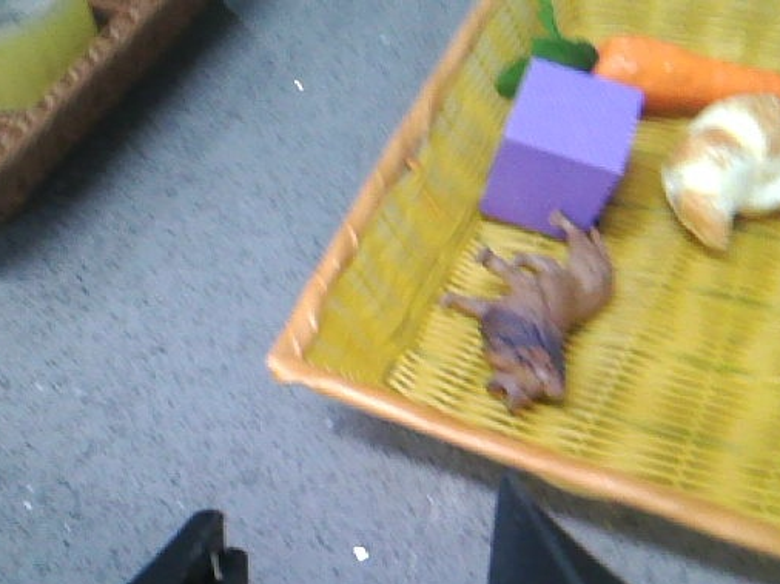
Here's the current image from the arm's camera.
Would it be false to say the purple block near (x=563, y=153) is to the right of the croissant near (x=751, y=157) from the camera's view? yes
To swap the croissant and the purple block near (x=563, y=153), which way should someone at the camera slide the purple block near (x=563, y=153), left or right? right
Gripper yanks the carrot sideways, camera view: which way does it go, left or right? left
